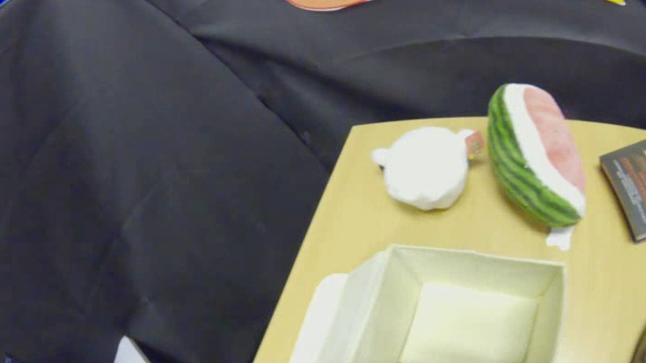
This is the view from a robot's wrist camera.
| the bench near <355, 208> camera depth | 598 millimetres |
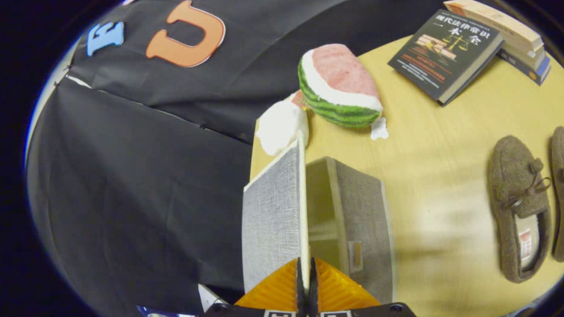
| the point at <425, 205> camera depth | 240 millimetres |
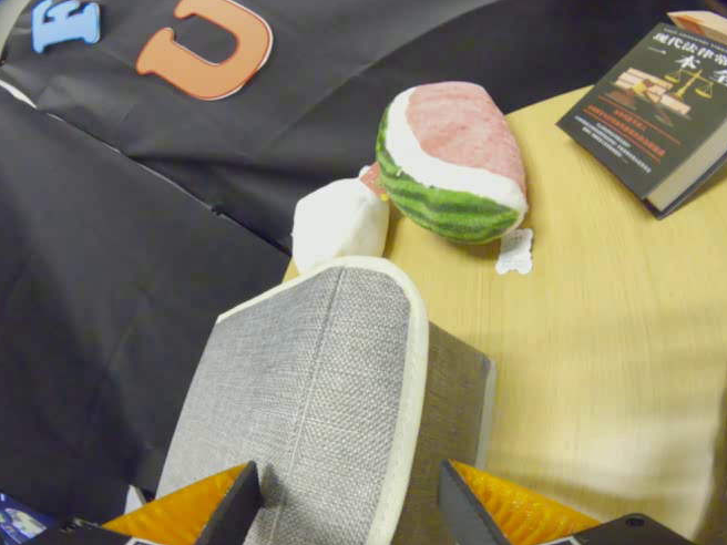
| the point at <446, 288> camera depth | 375 millimetres |
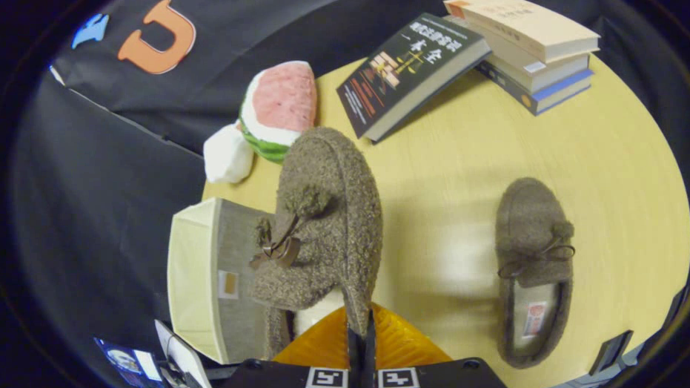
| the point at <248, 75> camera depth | 636 millimetres |
